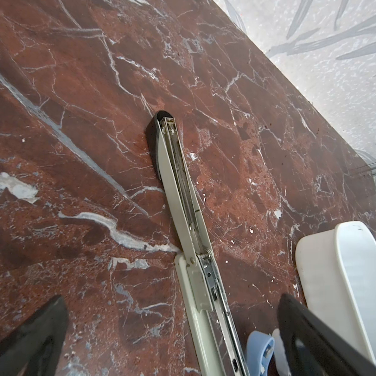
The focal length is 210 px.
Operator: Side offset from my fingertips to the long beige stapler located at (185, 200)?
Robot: Right 1.5 cm.
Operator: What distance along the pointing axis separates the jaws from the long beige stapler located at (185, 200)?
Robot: Around 11.8 cm.
